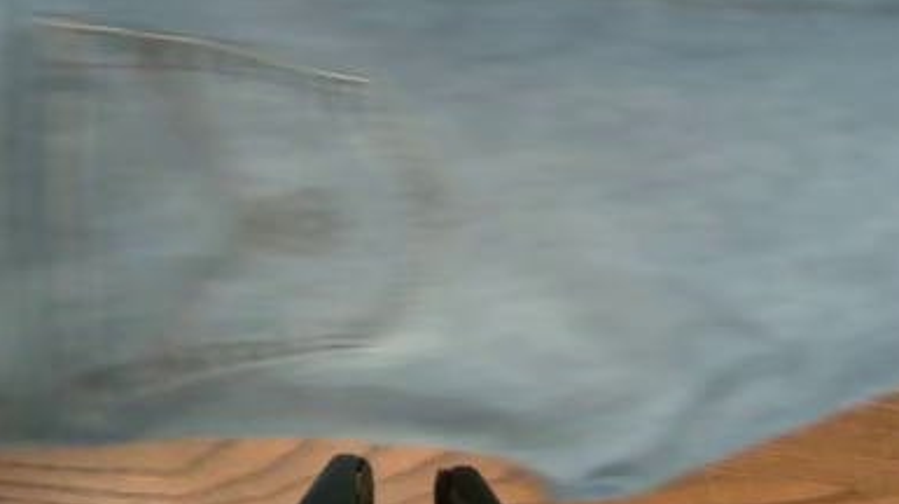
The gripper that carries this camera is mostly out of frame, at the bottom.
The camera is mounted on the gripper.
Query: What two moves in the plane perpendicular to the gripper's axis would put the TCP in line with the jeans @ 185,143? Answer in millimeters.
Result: Left 88mm, down 30mm
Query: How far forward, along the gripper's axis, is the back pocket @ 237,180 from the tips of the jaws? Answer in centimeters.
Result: 21.2cm
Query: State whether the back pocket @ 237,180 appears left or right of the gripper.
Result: Left
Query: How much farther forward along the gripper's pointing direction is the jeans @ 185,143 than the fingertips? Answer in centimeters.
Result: 21.3cm
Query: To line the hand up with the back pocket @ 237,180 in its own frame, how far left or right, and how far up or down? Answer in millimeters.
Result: Left 69mm, down 46mm
